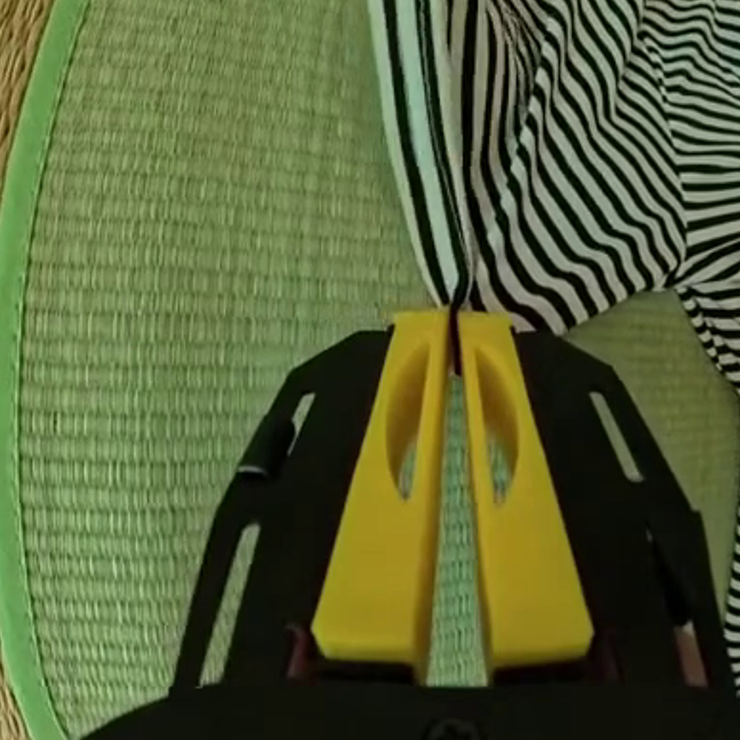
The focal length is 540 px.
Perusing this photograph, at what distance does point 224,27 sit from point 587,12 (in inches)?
8.52

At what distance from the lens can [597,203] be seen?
0.27 meters

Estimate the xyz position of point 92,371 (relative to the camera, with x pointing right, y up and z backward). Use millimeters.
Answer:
(-110, -2, -200)

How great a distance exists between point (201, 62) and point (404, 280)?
13.3 cm

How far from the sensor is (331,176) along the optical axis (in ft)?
0.75

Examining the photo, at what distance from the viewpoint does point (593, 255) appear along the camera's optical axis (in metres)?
0.26

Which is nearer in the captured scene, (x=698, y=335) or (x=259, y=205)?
(x=259, y=205)

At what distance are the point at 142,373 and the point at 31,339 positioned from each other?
48 millimetres

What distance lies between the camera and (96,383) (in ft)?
0.66

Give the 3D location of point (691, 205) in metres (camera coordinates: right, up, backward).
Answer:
(0.201, 0.103, -0.289)

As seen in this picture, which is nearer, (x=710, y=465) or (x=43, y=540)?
(x=43, y=540)

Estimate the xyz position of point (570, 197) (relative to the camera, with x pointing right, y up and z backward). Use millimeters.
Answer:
(104, 90, -258)

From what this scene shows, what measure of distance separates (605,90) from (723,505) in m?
0.28

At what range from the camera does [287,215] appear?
22.3 centimetres

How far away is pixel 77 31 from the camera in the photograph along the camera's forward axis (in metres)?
0.19

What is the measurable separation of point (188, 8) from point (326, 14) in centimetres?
6.5

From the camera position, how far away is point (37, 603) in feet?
0.63

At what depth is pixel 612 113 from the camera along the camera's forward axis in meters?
0.27

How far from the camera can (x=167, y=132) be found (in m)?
0.20

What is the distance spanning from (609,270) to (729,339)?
11.8 cm

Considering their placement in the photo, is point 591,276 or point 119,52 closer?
point 119,52
